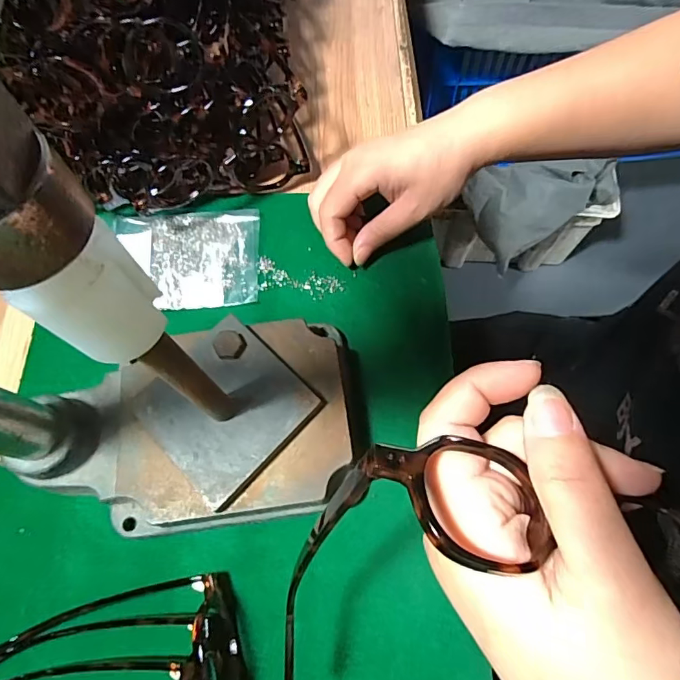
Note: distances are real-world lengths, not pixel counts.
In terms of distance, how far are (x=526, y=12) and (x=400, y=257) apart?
0.525 meters

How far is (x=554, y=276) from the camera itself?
46.43 inches

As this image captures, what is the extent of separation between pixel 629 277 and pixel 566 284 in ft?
0.520

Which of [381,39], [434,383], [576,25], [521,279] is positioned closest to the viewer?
[434,383]

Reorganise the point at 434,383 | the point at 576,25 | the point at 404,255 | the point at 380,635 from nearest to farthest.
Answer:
1. the point at 380,635
2. the point at 434,383
3. the point at 404,255
4. the point at 576,25

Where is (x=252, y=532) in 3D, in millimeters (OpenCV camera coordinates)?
(-51, 111, 281)

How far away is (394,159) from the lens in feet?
0.963

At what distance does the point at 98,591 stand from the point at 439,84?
0.814 metres

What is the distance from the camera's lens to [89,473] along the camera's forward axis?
270 millimetres

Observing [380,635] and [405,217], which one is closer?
[380,635]

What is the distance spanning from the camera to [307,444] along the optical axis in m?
0.269

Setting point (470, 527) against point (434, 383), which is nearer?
point (470, 527)

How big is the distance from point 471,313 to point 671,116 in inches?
34.68

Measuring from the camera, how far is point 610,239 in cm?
117.2

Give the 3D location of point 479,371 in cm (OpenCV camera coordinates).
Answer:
(4.8, 1.1, 16.6)

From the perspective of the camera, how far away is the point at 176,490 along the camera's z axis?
262 mm

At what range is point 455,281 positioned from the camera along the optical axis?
3.850ft

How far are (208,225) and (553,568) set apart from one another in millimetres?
305

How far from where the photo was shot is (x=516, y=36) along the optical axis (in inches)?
25.77

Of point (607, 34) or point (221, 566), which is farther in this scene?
point (607, 34)

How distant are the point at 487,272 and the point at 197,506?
3.416 ft

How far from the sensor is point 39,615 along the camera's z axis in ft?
0.870

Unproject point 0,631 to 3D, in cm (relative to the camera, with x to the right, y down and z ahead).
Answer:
(-18.5, 15.8, 26.4)
